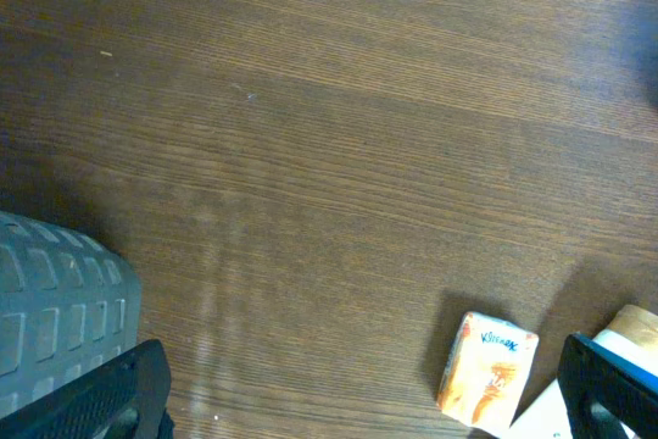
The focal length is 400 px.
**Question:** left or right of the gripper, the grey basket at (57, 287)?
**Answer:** Left

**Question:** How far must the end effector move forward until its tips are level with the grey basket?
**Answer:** 99mm

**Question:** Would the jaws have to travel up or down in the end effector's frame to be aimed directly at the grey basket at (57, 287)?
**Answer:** Down

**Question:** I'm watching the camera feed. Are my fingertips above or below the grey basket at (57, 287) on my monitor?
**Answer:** Below

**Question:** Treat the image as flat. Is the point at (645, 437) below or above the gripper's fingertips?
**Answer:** Below

